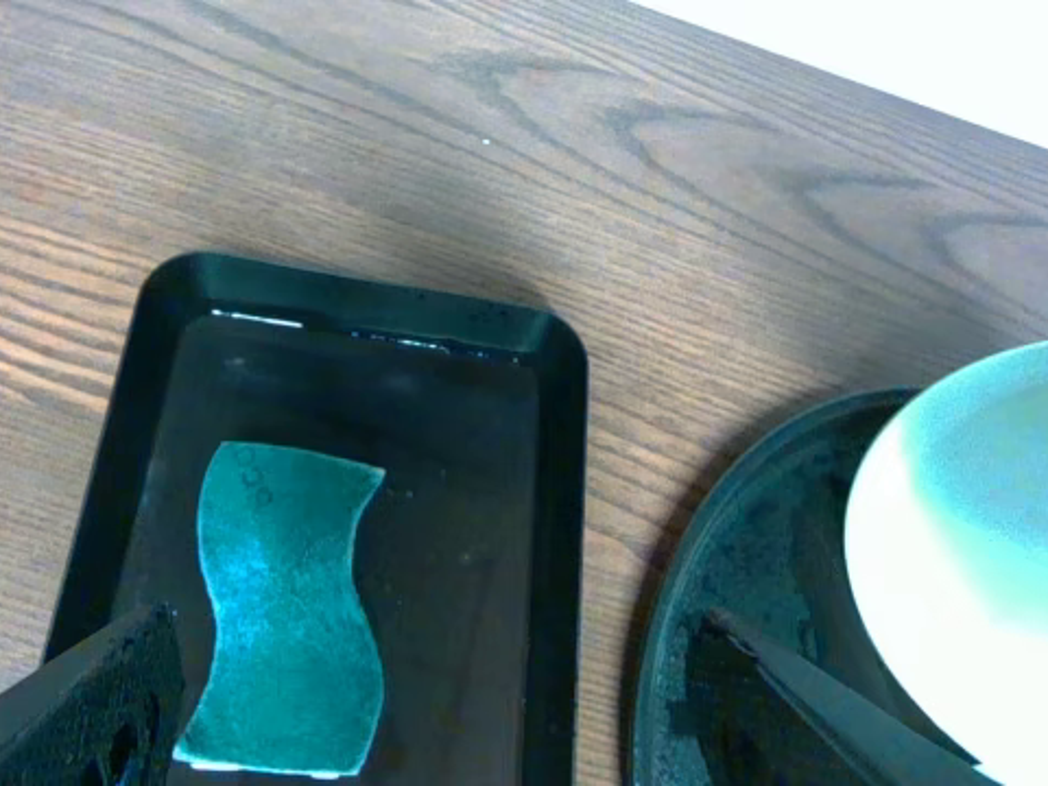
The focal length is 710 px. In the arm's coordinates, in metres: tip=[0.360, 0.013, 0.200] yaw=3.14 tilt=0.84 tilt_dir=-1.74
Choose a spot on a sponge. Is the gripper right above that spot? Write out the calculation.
Sponge: at (287, 712)
Where the gripper would land: (340, 657)
Offset right in the picture ≈ -0.018 m
Offset up in the picture ≈ -0.019 m
Picture right, in the arm's axes = (cos(yaw), sin(yaw)) = (cos(3.14), sin(3.14)) = (-1.000, 0.002)
Picture up, in the arm's axes = (-sin(yaw), cos(yaw)) = (-0.002, -1.000)
Move = offset right × picture right + offset up × picture up = -0.018 × (-1.000, 0.002) + (-0.019) × (-0.002, -1.000) = (0.018, 0.019) m
Goal = tip + move = (0.360, 0.013) + (0.018, 0.019) = (0.378, 0.032) m
Distance to move = √(0.018² + 0.019²) = 0.026 m
Lined up (within 0.02 m)? 0.026 ≥ 0.02, so no
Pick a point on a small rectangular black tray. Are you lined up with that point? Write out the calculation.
Small rectangular black tray: at (409, 380)
Where the gripper would land: (340, 657)
Offset right in the picture ≈ 0.027 m
Offset up in the picture ≈ 0.121 m
Picture right, in the arm's axes = (cos(yaw), sin(yaw)) = (cos(3.14), sin(3.14)) = (-1.000, 0.002)
Picture up, in the arm's axes = (-sin(yaw), cos(yaw)) = (-0.002, -1.000)
Move = offset right × picture right + offset up × picture up = 0.027 × (-1.000, 0.002) + 0.121 × (-0.002, -1.000) = (-0.027, -0.121) m
Goal = tip + move = (0.360, 0.013) + (-0.027, -0.121) = (0.333, -0.108) m
Distance to move = √((-0.027)² + (-0.121)²) = 0.124 m
Lined up (within 0.02 m)? 0.124 ≥ 0.02, so no
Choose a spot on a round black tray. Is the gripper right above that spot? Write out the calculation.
Round black tray: at (758, 560)
Where the gripper would land: (340, 657)
Offset right in the picture ≈ 0.192 m
Offset up in the picture ≈ 0.044 m
Picture right, in the arm's axes = (cos(yaw), sin(yaw)) = (cos(3.14), sin(3.14)) = (-1.000, 0.002)
Picture up, in the arm's axes = (-sin(yaw), cos(yaw)) = (-0.002, -1.000)
Move = offset right × picture right + offset up × picture up = 0.192 × (-1.000, 0.002) + 0.044 × (-0.002, -1.000) = (-0.192, -0.044) m
Goal = tip + move = (0.360, 0.013) + (-0.192, -0.044) = (0.168, -0.031) m
Distance to move = √((-0.192)² + (-0.044)²) = 0.197 m
Lined up (within 0.02 m)? 0.197 ≥ 0.02, so no
